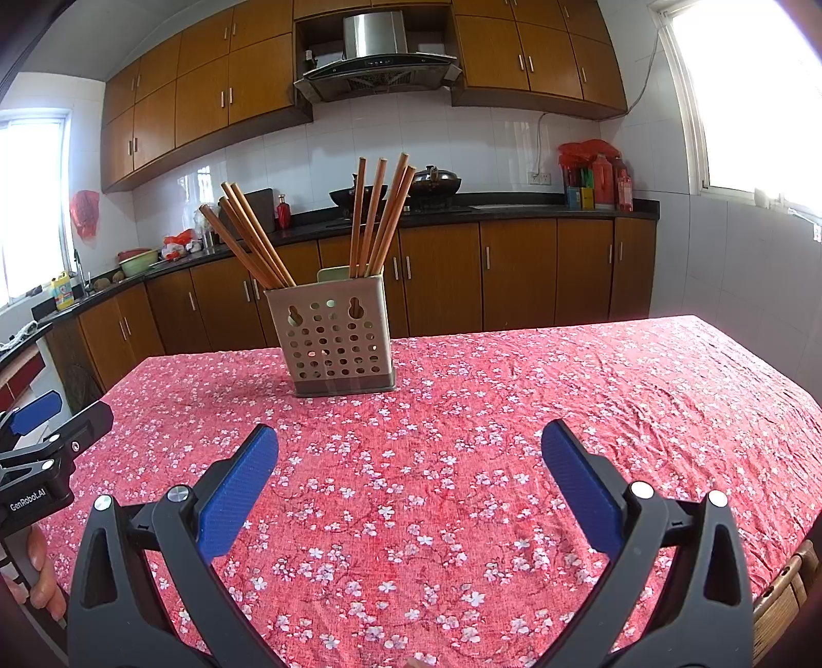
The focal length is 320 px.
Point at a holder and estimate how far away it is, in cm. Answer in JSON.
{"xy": [332, 323], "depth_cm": 34.5}
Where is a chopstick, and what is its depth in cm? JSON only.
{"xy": [355, 223], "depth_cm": 28.4}
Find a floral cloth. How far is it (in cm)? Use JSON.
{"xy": [412, 522], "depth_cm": 21.1}
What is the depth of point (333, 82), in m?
1.299
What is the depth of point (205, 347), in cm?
156.4
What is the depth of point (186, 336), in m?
1.531
